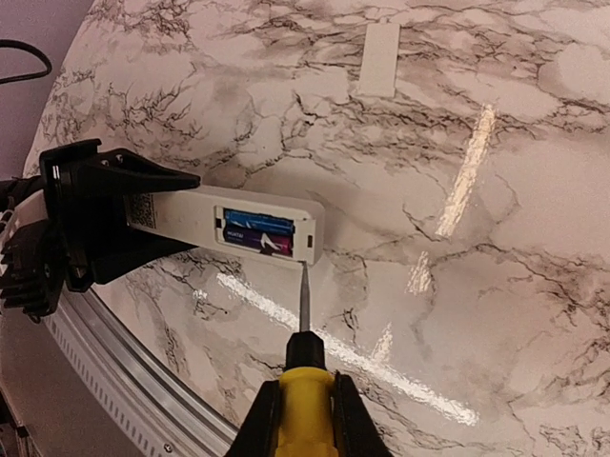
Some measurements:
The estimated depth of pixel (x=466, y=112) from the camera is 0.174 m.
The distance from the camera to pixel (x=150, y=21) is 0.323 m.
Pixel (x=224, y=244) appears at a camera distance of 0.191 m.
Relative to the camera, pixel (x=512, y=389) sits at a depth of 0.149 m.
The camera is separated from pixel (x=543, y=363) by 0.143 m.
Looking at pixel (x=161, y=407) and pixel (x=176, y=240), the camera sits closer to pixel (x=176, y=240).
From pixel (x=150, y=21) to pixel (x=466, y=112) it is 0.369 m.
